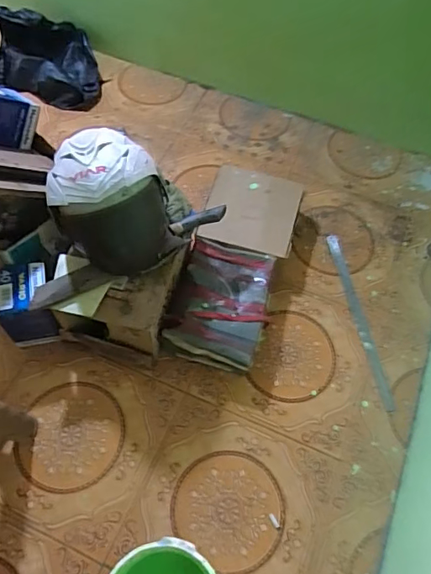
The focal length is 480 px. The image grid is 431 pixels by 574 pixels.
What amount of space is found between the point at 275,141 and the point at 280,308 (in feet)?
2.00

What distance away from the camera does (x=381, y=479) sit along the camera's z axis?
3.649 feet

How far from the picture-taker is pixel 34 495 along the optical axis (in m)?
1.06

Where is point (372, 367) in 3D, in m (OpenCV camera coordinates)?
(0.405, 0.208, 1.241)

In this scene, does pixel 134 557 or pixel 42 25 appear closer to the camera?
pixel 134 557

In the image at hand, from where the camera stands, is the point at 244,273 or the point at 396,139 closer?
the point at 244,273

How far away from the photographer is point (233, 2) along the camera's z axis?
145.7 cm

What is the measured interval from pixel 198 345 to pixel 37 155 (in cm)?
62.3

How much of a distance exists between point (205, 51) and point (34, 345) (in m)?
1.11

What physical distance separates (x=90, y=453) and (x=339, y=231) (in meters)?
0.92

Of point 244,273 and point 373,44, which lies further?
point 373,44

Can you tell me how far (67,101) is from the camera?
1.64 m

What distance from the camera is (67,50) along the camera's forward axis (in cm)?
162.5

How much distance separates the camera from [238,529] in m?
1.05

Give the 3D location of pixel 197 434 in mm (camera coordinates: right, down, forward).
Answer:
(-44, 348, 1145)

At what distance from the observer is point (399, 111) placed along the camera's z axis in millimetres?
1553

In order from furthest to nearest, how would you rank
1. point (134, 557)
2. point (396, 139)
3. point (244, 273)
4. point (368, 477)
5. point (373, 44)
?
point (396, 139) → point (373, 44) → point (244, 273) → point (368, 477) → point (134, 557)

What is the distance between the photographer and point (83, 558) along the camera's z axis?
39.77 inches

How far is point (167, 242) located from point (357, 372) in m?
0.58

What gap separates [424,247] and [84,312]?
0.99 metres

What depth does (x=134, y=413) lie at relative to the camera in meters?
1.16

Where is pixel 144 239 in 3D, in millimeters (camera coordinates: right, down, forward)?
(-157, -106, 1068)

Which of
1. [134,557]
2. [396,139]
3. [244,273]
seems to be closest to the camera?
[134,557]
